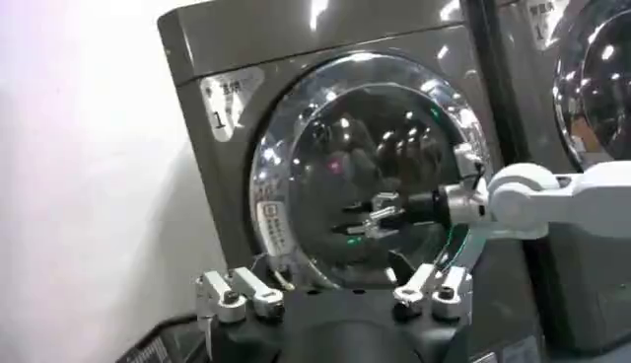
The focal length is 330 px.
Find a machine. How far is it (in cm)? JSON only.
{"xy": [331, 94], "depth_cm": 67.9}
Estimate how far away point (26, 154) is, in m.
1.403
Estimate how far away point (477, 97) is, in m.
0.775
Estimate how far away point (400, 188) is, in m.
0.732
